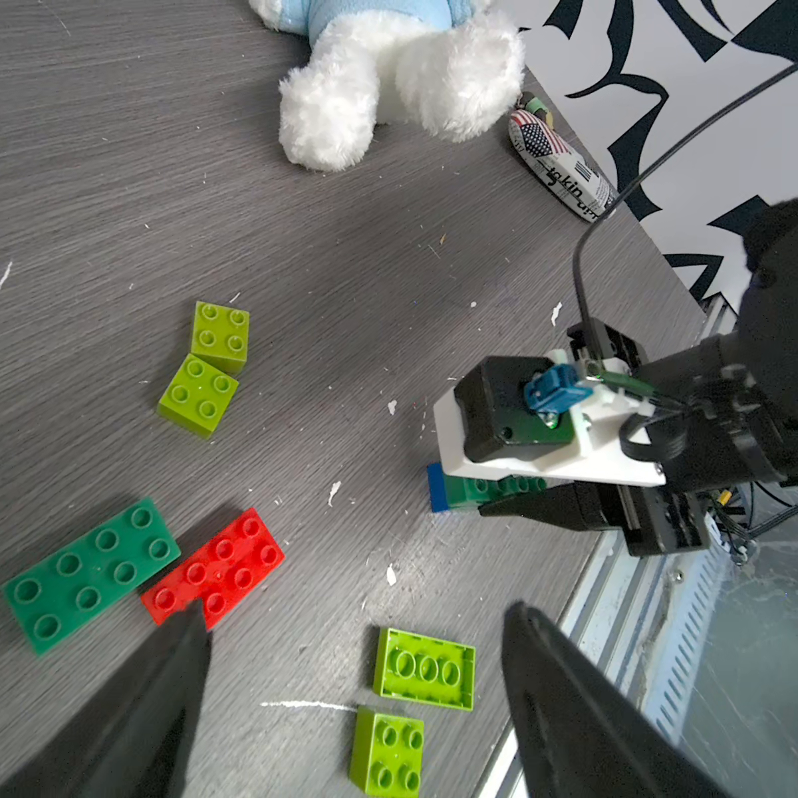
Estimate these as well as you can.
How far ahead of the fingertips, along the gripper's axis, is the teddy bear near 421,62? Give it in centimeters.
I'd say 31.9 centimeters.
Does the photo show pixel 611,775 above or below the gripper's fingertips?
In the photo, pixel 611,775 is below the gripper's fingertips.
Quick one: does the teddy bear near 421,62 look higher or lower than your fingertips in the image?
In the image, the teddy bear near 421,62 appears higher than the fingertips.
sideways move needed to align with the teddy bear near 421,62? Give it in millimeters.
Should be 54 millimeters to the right.
